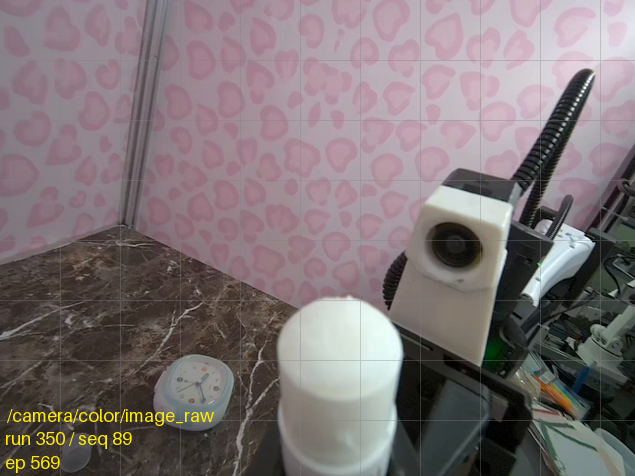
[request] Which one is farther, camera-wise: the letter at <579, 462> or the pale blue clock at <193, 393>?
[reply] The letter.
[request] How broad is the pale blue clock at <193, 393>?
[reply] Probably around 10.0 centimeters.
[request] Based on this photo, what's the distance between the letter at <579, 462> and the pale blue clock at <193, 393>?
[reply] 74.2 centimeters
